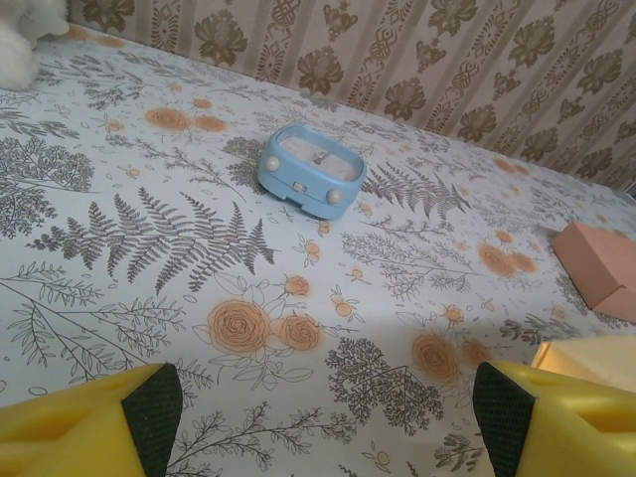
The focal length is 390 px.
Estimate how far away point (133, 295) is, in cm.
23.8
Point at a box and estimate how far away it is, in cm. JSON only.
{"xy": [597, 257], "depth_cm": 41.5}
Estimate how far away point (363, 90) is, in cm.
58.4
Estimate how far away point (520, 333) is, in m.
0.343
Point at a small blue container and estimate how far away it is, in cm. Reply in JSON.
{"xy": [305, 168], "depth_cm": 31.5}
